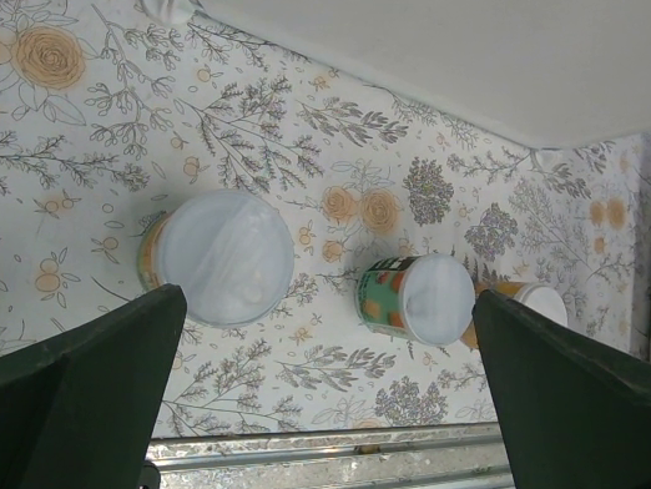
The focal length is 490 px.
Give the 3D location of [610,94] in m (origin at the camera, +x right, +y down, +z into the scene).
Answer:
(0.224, -0.118, 0.370)

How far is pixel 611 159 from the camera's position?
23.17 inches

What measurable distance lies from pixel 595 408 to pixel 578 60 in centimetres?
32.4

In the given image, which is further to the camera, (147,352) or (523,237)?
(523,237)

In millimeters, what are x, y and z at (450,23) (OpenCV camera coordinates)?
(82, -145, 312)

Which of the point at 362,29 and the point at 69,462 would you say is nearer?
the point at 69,462

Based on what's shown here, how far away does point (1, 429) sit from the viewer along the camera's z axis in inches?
2.83

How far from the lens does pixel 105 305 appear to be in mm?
308

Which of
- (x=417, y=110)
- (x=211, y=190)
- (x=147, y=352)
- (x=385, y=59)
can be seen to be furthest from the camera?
(x=417, y=110)

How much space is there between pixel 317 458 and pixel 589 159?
0.458 m

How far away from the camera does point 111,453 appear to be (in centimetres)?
10.6

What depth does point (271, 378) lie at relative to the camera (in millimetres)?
360

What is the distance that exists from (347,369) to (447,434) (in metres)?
0.127

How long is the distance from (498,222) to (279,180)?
239 mm

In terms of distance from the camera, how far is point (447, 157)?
455 mm

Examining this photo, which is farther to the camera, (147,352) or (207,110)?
(207,110)

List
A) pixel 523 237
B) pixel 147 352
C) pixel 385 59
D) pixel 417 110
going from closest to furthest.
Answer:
1. pixel 147 352
2. pixel 385 59
3. pixel 417 110
4. pixel 523 237

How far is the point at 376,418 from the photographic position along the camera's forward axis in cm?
40.3

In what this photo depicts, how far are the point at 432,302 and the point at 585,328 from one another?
0.301 metres

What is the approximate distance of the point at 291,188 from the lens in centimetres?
37.5

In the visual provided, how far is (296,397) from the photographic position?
1.210ft

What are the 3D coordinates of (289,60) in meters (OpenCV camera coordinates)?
(-0.028, -0.145, 0.380)

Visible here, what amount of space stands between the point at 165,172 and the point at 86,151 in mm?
49
